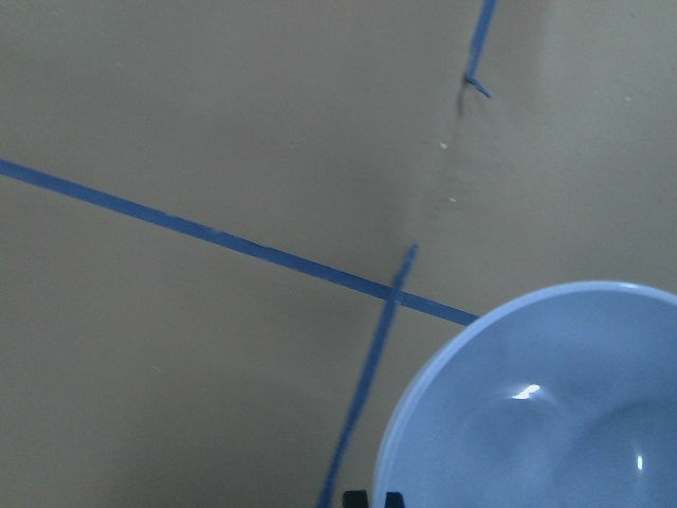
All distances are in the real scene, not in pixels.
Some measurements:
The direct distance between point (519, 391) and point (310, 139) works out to 0.225 meters.
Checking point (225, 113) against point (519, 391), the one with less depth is point (519, 391).
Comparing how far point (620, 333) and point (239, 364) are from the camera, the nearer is point (620, 333).
